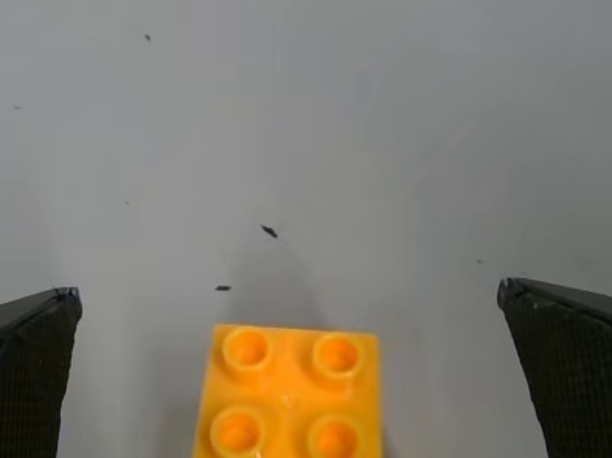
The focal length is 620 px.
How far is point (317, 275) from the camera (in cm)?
17.6
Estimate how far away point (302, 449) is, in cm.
11.1
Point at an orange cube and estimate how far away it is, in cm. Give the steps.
Position in the image: (289, 438)
Endpoints: (198, 425), (381, 451)
Size in the image = √((381 - 198)² + (451 - 425)²) = 185 px
Real size ≈ 3.4 cm
Distance from the camera = focal length × real size / size in the image = 620 × 3.4 / 185 = 11.4 cm
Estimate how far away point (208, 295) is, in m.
0.17
